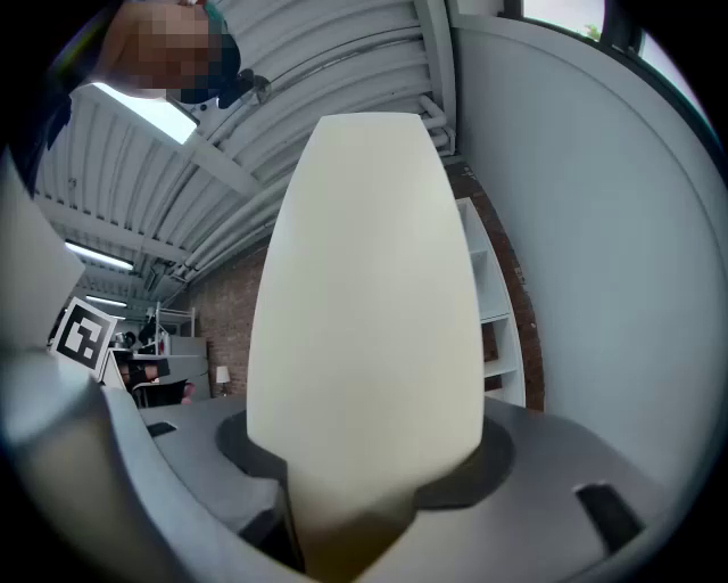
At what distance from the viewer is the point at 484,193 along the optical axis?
1.131m

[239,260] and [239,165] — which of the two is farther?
[239,260]

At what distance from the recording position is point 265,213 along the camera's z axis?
4.935 ft

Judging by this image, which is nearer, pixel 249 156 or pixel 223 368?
pixel 249 156

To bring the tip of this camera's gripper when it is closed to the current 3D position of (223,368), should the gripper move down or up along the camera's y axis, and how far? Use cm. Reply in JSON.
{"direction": "down", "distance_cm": 83.0}

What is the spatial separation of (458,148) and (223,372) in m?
3.411

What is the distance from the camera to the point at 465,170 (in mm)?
1226

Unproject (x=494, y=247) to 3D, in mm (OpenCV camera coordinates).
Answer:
(914, -313, 1029)

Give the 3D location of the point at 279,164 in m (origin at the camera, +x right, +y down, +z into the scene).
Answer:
(-0.860, -1.281, 1.391)

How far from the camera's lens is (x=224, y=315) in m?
1.845

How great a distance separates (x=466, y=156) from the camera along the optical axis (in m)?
1.172

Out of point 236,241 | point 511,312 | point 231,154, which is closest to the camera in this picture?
point 511,312

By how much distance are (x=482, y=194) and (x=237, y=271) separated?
110.87 inches

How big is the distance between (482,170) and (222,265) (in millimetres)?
3326

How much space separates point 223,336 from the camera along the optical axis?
5.828ft

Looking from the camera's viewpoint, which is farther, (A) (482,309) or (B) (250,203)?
(B) (250,203)

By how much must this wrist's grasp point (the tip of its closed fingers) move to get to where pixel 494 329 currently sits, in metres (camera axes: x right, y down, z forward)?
(0.770, 0.170, 0.756)

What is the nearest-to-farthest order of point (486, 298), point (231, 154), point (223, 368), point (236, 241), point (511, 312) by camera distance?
point (511, 312)
point (486, 298)
point (231, 154)
point (223, 368)
point (236, 241)

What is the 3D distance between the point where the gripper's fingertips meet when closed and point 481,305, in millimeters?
1101

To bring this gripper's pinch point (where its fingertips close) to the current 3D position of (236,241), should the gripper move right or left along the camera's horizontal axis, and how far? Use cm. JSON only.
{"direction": "left", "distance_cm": 161.0}

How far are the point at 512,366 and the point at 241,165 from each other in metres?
2.571

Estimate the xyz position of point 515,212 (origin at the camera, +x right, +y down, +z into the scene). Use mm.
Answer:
(983, -518, 847)

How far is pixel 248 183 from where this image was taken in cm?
140.8

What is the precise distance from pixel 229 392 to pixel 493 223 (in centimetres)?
312.2

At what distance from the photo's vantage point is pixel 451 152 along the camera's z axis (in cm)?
112.7

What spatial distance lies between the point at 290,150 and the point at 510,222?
6.380ft

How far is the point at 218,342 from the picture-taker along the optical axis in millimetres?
1796
